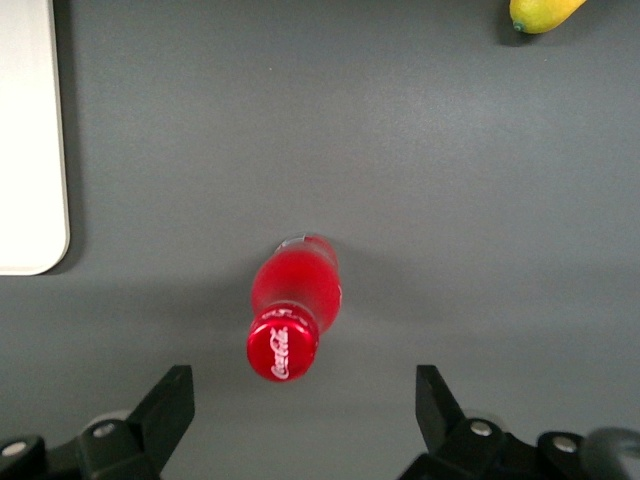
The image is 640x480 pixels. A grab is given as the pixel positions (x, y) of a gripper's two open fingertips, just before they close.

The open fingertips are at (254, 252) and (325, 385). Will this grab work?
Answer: Yes

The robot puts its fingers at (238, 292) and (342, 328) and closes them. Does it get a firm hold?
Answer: Yes

